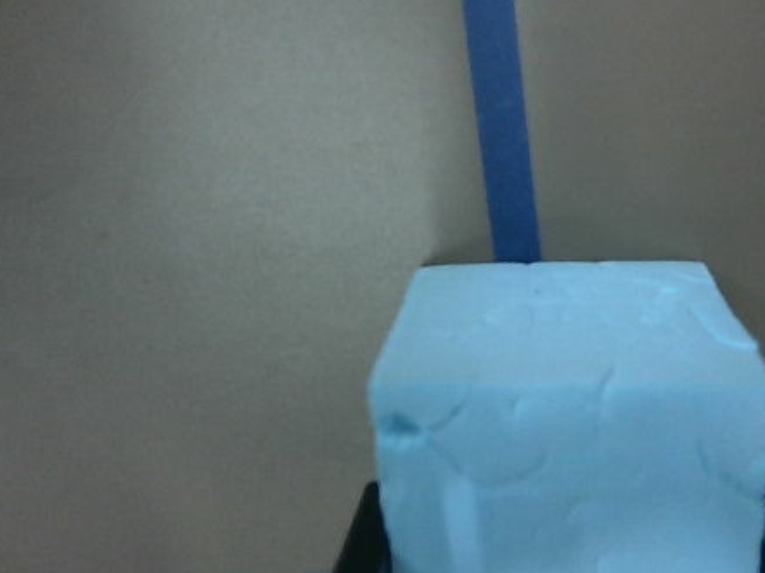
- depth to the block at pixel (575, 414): 12 cm
